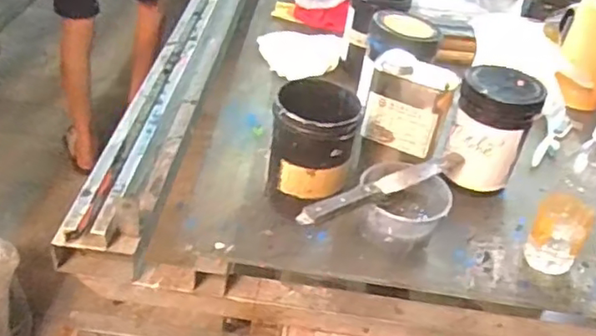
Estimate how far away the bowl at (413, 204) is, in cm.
80.4
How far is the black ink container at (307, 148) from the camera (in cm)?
79.8
